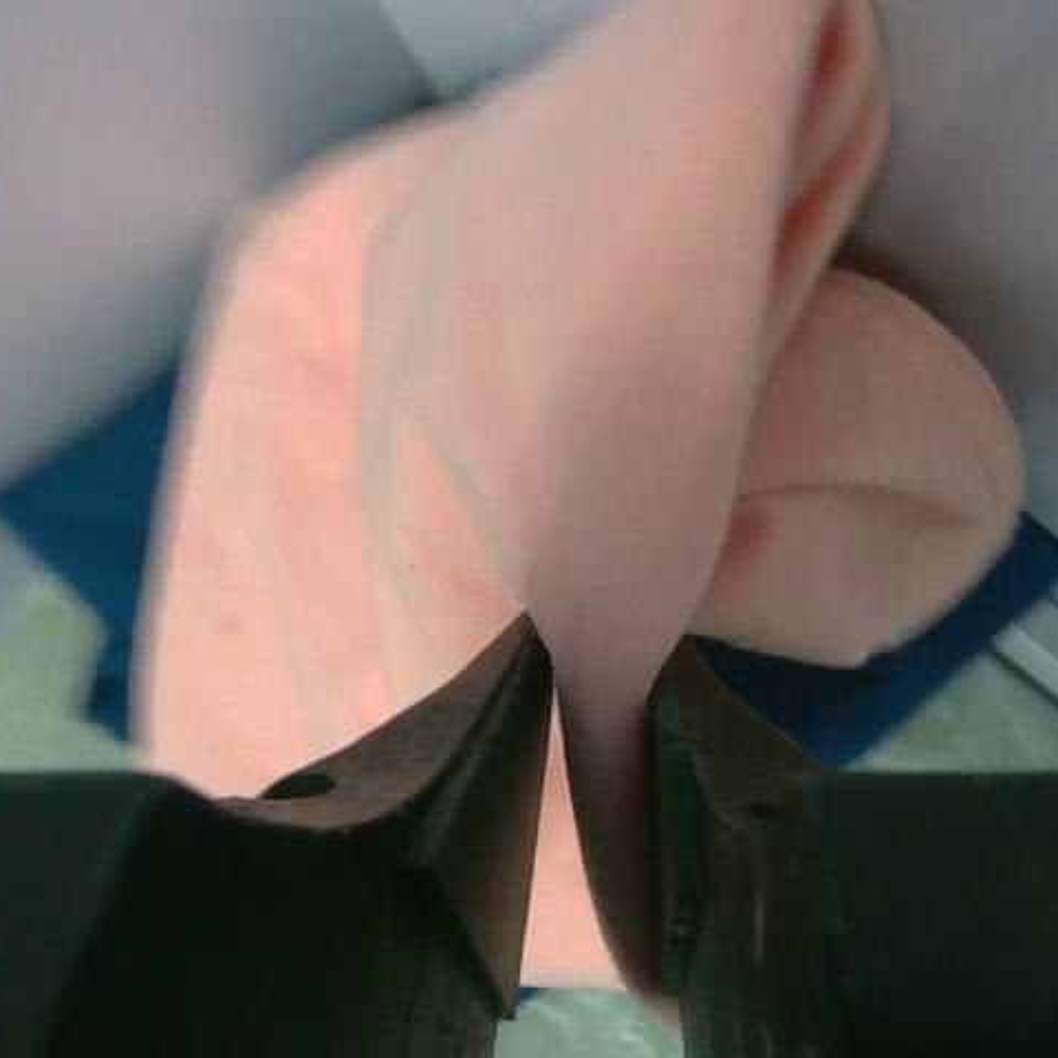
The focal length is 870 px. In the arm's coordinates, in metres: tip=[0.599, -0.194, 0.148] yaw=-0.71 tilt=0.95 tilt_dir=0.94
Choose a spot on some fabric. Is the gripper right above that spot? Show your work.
Fabric: pixel (536, 358)
Where the gripper would land: (594, 632)
Gap right in the image ≈ -0.008 m
Gap up in the image ≈ 0.045 m
Image right, in the arm's axes = (cos(yaw), sin(yaw)) = (cos(-0.71), sin(-0.71)) = (0.758, -0.652)
Image up, in the arm's axes = (-sin(yaw), cos(yaw)) = (0.652, 0.758)
Move = gap right * image right + gap up * image up = -0.008 * (0.758, -0.652) + 0.045 * (0.652, 0.758) = (0.023, 0.039) m
Target = tip + move = (0.599, -0.194) + (0.023, 0.039) = (0.622, -0.155) m
Distance to move = sqrt(0.023^2 + 0.039^2) = 0.045 m
Lined up (within 0.02 m)? 0.045 >= 0.02, so no
